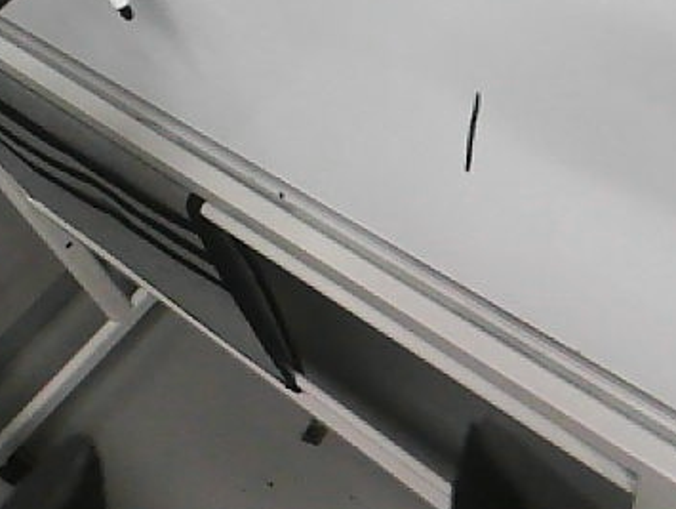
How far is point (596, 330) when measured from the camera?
0.34 meters

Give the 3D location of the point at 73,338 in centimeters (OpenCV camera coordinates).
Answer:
(-41.4, 13.1, 144.1)

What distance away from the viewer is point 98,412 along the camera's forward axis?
4.560ft

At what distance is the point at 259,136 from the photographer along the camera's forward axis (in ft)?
1.34

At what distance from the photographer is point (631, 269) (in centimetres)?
28.9

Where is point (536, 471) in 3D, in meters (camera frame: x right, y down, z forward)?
(0.021, 0.023, 0.099)

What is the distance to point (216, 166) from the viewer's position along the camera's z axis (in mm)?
508

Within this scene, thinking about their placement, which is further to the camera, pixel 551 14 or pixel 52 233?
pixel 52 233

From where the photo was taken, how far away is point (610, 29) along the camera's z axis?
8.55 inches

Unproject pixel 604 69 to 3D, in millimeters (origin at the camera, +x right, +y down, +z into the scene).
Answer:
(64, -44, 229)

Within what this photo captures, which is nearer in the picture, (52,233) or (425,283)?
(425,283)

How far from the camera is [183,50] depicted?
1.280 ft

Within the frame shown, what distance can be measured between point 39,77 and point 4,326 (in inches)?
33.93

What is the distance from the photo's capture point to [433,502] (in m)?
0.77

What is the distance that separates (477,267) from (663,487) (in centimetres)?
12.6

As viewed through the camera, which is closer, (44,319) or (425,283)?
(425,283)

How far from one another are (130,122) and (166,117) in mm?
77

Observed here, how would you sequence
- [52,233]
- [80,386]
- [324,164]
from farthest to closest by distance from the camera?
[80,386] → [52,233] → [324,164]

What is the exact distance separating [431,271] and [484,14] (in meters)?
0.17

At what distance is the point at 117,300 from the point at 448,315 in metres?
0.97

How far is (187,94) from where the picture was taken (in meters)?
0.43

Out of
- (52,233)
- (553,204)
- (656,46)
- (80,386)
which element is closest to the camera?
(656,46)

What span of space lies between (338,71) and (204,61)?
0.299 feet
